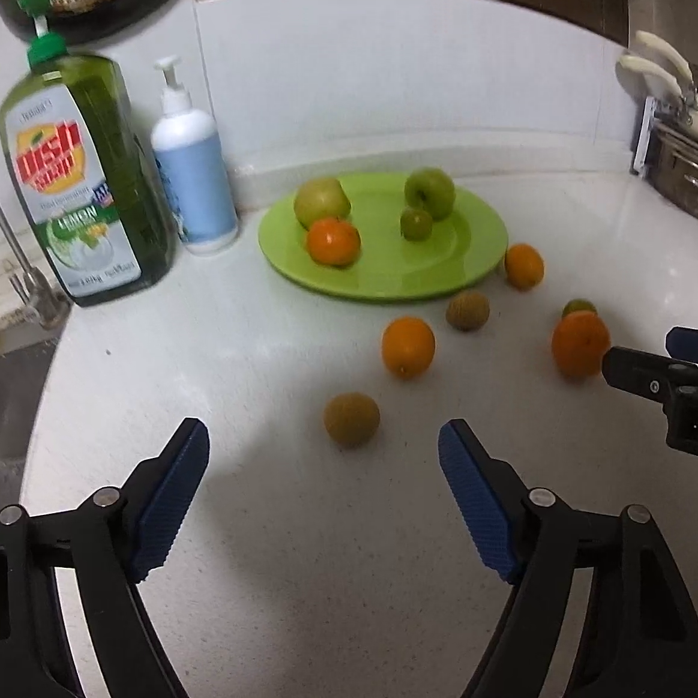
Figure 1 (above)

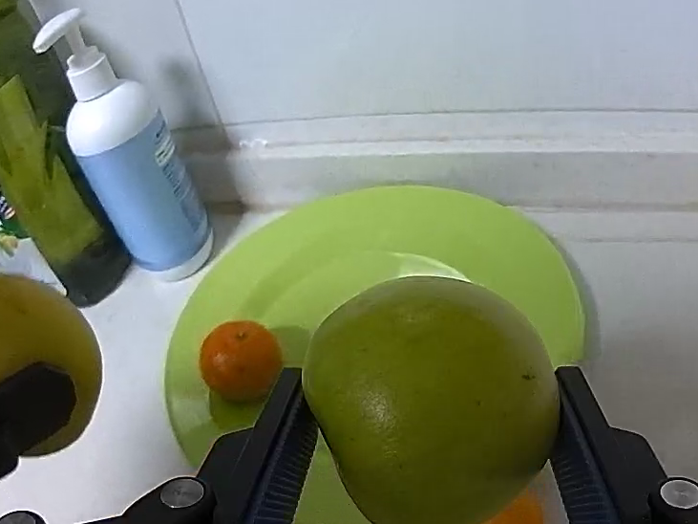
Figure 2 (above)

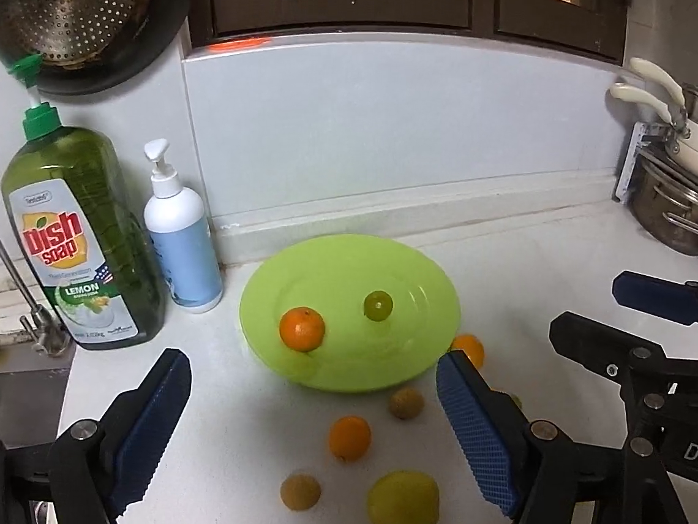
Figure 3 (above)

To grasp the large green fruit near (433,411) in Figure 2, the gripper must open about 4.2 cm.
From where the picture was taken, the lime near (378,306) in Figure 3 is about 35.7 cm away.
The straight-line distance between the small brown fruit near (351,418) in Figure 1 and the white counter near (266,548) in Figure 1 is 7.5 cm.
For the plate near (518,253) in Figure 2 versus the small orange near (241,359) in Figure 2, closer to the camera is the small orange.
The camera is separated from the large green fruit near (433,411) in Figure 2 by 9.0 cm.
